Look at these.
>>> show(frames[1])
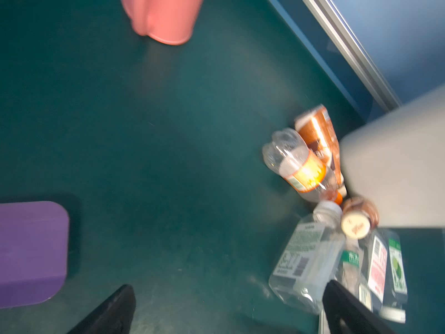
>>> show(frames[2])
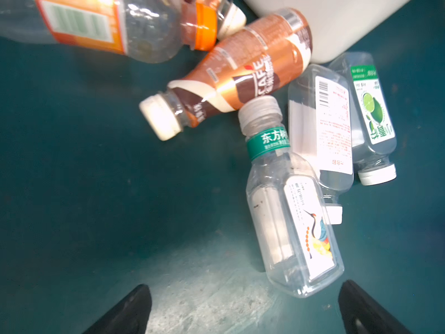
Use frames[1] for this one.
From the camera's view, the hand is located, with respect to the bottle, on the left.
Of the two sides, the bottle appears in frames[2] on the right.
